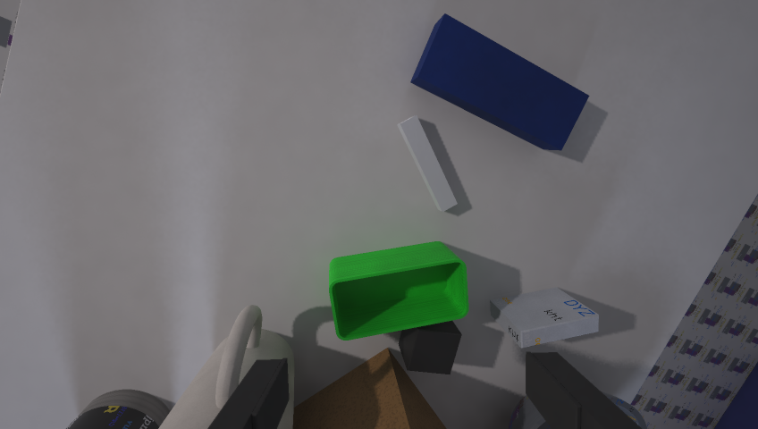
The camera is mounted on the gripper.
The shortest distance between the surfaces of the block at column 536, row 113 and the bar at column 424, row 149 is 0.019 metres.
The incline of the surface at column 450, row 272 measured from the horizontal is 90°.
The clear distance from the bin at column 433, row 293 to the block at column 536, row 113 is 0.091 metres.
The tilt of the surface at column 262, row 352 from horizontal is 85°.
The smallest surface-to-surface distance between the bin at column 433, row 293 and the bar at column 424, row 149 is 0.024 metres.
